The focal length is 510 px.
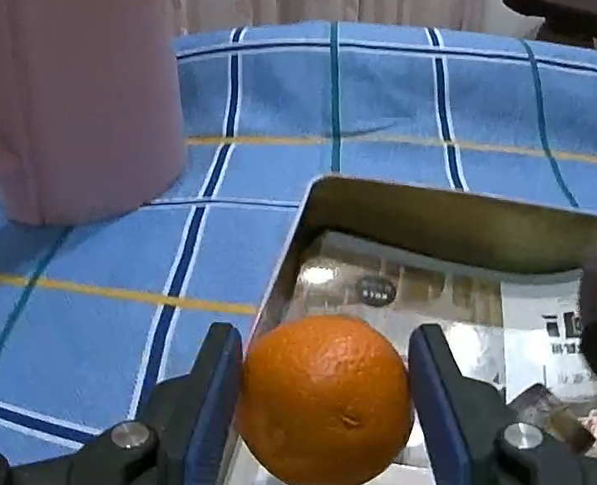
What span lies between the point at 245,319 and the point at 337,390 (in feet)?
0.403

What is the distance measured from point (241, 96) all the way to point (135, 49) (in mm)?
126

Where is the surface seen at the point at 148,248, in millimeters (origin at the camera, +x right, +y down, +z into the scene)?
(-81, 4, 269)

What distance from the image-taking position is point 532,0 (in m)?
1.733

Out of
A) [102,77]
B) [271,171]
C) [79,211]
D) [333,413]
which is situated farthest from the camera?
[271,171]

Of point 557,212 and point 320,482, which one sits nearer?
point 320,482

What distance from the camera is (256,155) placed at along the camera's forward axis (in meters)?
0.342

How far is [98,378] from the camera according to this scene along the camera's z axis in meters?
0.200

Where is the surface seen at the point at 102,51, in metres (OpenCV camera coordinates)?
(-0.105, -0.099, 0.243)

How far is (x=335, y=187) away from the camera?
0.238 m

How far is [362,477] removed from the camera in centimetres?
11.7

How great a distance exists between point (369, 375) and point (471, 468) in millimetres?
43

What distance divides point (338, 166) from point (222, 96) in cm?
11.5

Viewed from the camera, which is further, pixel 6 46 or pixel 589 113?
pixel 589 113

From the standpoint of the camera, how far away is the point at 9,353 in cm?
20.6

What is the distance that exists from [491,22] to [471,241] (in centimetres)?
253.4

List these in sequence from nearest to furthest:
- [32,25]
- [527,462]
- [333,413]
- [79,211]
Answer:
[527,462] < [333,413] < [32,25] < [79,211]

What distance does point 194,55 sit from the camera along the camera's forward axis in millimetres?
384

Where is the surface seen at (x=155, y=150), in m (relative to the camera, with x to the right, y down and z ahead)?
(-0.087, -0.055, 0.297)

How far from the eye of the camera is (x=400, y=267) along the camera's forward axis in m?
0.249

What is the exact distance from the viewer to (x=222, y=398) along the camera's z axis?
9.9cm

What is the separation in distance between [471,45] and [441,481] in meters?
0.360

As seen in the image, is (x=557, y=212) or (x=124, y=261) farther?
(x=124, y=261)
